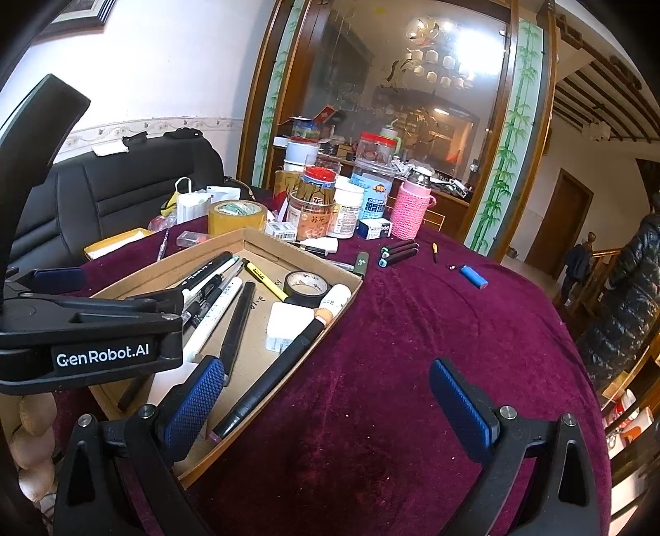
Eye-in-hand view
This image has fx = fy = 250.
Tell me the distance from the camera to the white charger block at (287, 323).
Depth: 24.0 cm.
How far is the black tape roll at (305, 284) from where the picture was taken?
It's 32.3 cm away.
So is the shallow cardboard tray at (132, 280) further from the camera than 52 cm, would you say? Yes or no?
No
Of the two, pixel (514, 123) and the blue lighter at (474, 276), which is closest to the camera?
The blue lighter at (474, 276), it seems.
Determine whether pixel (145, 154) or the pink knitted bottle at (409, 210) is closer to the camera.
It's the pink knitted bottle at (409, 210).
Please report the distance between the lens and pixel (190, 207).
Approximately 80.9 cm.
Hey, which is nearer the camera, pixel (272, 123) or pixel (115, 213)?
The nearer one is pixel (115, 213).
